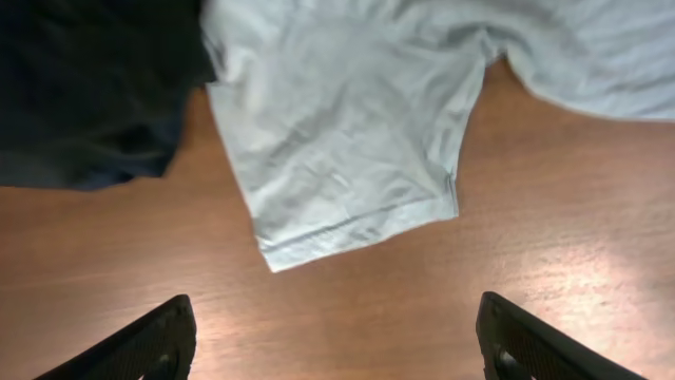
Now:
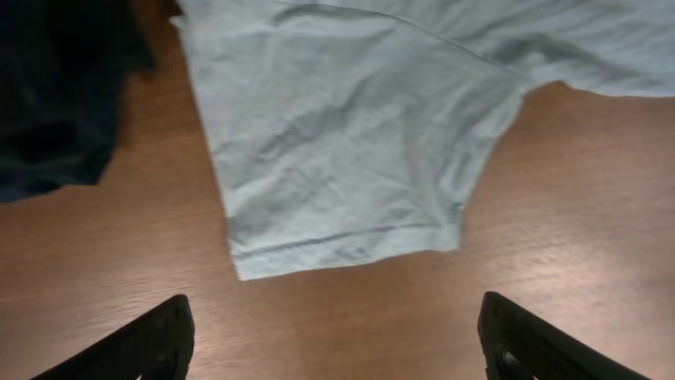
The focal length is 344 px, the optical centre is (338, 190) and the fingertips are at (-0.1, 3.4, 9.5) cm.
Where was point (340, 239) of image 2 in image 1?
[351, 223]
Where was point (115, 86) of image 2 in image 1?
[182, 97]
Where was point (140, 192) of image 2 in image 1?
[194, 187]
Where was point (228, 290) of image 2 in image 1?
[263, 277]
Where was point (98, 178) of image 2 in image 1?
[163, 173]
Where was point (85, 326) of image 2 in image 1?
[142, 305]
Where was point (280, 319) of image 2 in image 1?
[307, 304]
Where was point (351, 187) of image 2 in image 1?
[352, 175]
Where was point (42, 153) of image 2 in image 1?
[134, 146]
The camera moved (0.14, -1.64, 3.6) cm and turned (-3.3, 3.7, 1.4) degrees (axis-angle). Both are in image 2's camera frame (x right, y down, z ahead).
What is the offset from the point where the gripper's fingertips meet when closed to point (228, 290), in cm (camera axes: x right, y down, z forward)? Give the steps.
In image 1: (263, 277)
Lens distortion: small
Corrected for the turn = (263, 277) rotated by (3.3, -3.7, -1.4) degrees = (242, 259)
Parallax in y = 259 - 290 = -31 px
Pixels from centre = 259 - 190 = 69 px
Depth = (focal length * move down - pixels from centre * move ahead) / parallax = (344 * (-1.64) - 69 * 3.6) / (-31) = (-564.16 - 248.4) / (-31) = -812.56 / (-31) = 26.2 cm
Right of the camera = (x - centre x) * depth / focal length = (228 - 338) * 26.2 / 344 = -8.4 cm
Down from the camera = (y - centre y) * depth / focal length = (290 - 190) * 26.2 / 344 = 7.6 cm
Offset = (right, down, depth) - fingertips = (-8.4, 7.6, 26.2) - (-0.1, 3.4, 9.5) = (-8.3, 4.2, 16.7) cm
Between the fingers? no
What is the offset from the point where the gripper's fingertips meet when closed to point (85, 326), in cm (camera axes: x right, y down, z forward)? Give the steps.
In image 1: (142, 305)
Lens distortion: small
Corrected for the turn = (142, 305) rotated by (3.3, -3.7, -1.4) degrees = (118, 293)
Parallax in x = 118 - 85 = 33 px
Pixels from centre = 118 - 338 = -220 px
Depth = (focal length * move right - pixels from centre * move ahead) / parallax = (344 * 0.14 - (-220) * 3.6) / 33 = (48.16 - (-792)) / 33 = 840.16 / 33 = 25.5 cm
Right of the camera ~ -19.0 cm
Down from the camera ~ 10.2 cm
Offset = (right, down, depth) - fingertips = (-19.0, 10.2, 25.5) - (-0.1, 3.4, 9.5) = (-18.9, 6.8, 16.0) cm
Between the fingers? no
